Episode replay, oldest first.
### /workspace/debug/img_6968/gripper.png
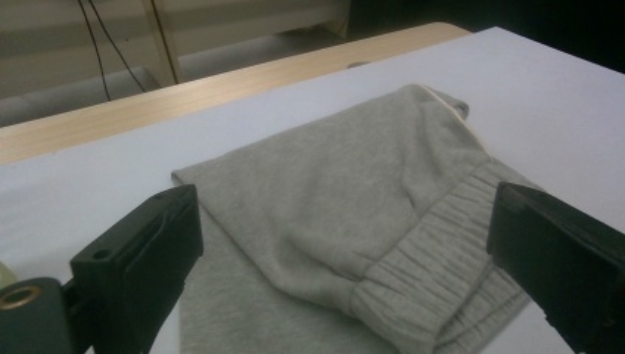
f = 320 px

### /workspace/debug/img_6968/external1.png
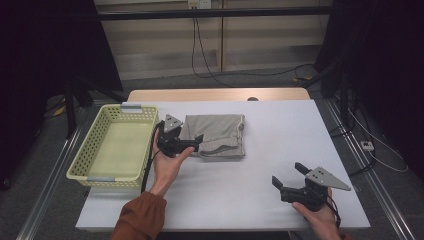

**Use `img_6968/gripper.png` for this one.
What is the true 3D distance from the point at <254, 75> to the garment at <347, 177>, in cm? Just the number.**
24.3

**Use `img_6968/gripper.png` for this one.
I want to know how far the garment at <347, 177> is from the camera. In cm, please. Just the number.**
22.3

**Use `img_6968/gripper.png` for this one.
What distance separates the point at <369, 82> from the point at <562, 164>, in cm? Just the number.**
19.9

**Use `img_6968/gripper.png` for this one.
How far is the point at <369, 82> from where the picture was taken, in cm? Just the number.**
36.0

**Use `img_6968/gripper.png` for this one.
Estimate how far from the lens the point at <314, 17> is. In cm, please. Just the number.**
161.0

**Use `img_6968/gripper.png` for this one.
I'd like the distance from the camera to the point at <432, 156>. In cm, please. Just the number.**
21.8

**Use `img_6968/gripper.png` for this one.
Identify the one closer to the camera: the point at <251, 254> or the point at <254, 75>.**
point at <251, 254>

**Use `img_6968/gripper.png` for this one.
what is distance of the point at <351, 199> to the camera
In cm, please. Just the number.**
21.0

